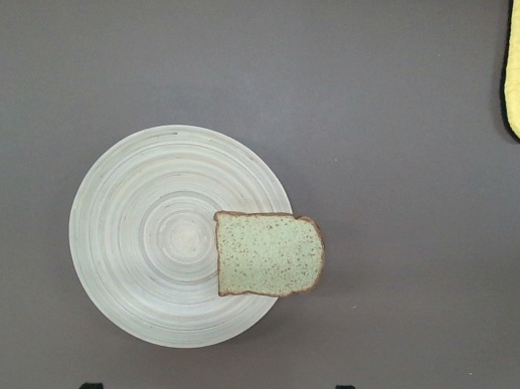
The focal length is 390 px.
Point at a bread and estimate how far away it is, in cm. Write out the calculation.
Position in the image: (270, 251)
Endpoints: (218, 253), (324, 253)
Size in pixels = 324 − 218 = 106 px
Real size ≈ 14.0 cm
Distance from the camera = focal length × real size ÷ size in pixels = 390 × 14.0 ÷ 106 = 51.5 cm
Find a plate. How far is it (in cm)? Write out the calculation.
Position in the image: (147, 201)
Endpoints: (158, 344), (195, 126)
Size in pixels = √((195 − 158)² + (344 − 126)²) = 221 px
Real size ≈ 30.3 cm
Distance from the camera = focal length × real size ÷ size in pixels = 390 × 30.3 ÷ 221 = 53.5 cm
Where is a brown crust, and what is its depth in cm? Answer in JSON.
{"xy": [232, 213], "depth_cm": 52.0}
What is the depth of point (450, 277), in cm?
55.8
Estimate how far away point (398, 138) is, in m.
0.53
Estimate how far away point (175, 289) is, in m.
0.55
